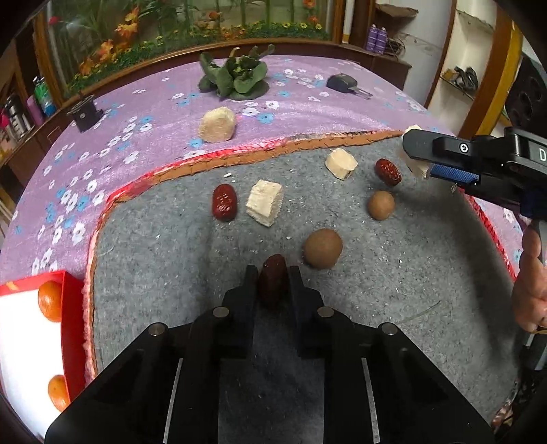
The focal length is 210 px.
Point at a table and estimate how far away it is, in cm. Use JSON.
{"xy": [137, 143], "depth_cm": 22.3}
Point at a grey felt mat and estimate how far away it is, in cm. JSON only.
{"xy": [154, 273], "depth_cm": 12.6}
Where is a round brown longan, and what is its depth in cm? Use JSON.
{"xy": [322, 248], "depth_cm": 11.9}
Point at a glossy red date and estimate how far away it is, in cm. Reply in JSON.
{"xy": [224, 202], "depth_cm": 14.4}
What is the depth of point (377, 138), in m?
0.211
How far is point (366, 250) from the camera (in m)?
0.142
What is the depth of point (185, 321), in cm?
11.1
